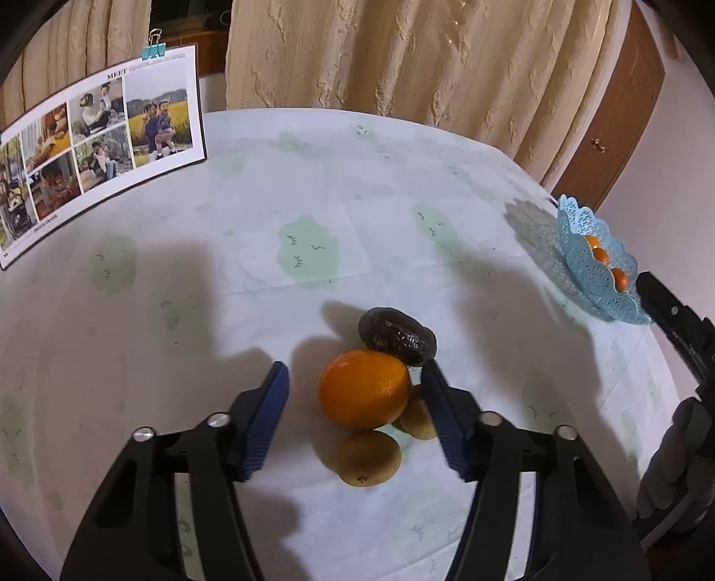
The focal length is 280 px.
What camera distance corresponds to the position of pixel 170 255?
16.0 centimetres

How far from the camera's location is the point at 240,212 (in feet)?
0.652

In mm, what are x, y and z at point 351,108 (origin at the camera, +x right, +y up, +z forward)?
(-9, 455, 562)

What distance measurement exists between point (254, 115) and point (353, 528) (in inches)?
16.66

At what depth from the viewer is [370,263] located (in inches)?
7.60

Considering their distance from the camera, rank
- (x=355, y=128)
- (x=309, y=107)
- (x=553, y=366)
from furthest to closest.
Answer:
(x=309, y=107), (x=355, y=128), (x=553, y=366)

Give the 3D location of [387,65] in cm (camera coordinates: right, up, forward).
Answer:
(6.8, 48.0, 42.4)

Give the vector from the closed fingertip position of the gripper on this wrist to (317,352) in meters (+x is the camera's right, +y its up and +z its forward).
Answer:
(-0.020, 0.004, 0.013)

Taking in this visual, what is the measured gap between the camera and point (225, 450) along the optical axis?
0.064 meters

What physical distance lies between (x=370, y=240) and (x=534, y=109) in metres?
0.869

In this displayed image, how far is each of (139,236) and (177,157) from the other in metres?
0.112

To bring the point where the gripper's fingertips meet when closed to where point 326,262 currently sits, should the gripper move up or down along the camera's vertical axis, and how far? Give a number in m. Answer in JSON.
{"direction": "up", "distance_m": 0.056}

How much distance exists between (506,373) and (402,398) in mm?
96

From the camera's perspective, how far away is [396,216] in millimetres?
235

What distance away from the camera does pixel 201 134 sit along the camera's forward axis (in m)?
0.224

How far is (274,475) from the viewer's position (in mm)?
100

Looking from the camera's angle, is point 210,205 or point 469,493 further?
point 210,205

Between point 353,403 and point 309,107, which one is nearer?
point 353,403

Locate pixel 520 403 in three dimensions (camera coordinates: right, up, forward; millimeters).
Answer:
(108, -71, 145)

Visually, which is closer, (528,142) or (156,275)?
(156,275)

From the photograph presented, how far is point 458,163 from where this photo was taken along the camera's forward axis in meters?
0.362

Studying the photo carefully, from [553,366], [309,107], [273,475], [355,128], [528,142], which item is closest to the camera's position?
[273,475]

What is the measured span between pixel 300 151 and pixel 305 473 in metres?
0.304

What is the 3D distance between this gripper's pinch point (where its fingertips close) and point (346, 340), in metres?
0.024

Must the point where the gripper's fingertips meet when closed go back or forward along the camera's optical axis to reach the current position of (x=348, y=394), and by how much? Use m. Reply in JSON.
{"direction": "back", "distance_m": 0.025}

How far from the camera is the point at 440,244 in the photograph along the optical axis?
22.5cm

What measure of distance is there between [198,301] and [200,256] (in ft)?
0.126
